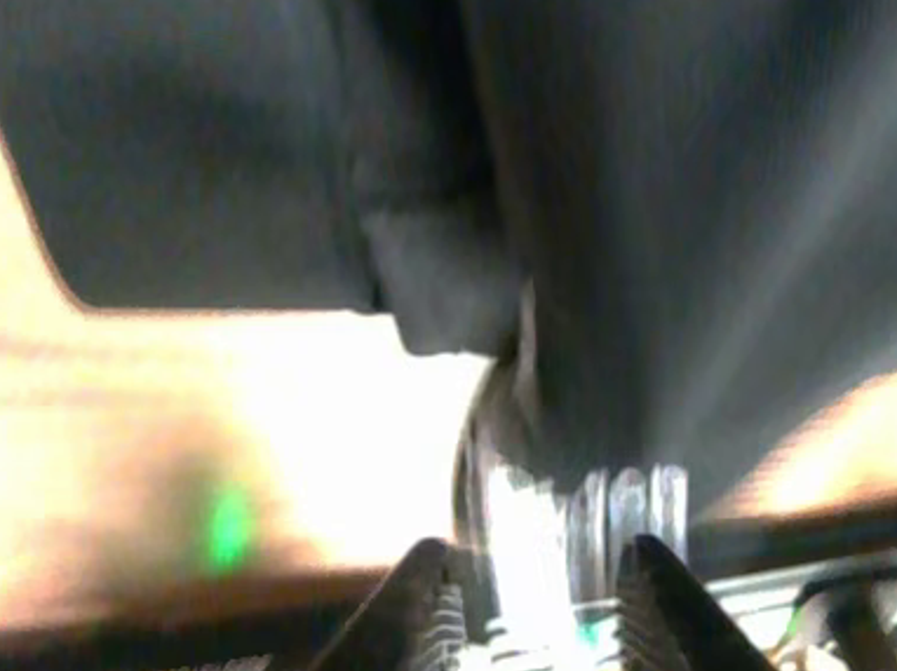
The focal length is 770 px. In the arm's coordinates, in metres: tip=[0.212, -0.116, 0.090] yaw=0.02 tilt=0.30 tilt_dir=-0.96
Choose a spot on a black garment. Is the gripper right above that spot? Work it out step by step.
Black garment: at (724, 106)
Spot straight below the gripper: (465, 195)
Offset right in the image ≈ 0.053 m
Offset up in the image ≈ 0.018 m
Image right, in the arm's axes = (cos(yaw), sin(yaw)) = (cos(0.02), sin(0.02)) = (1.000, 0.020)
Image up, in the arm's axes = (-sin(yaw), cos(yaw)) = (-0.020, 1.000)
Move = offset right × image right + offset up × image up = 0.053 × (1.000, 0.020) + 0.018 × (-0.020, 1.000) = (0.053, 0.019) m
Goal = tip + move = (0.212, -0.116) + (0.053, 0.019) = (0.265, -0.097) m
Length of the move = √(0.053² + 0.019²) = 0.056 m
Lined up (within 0.02 m)? 0.056 ≥ 0.02, so no
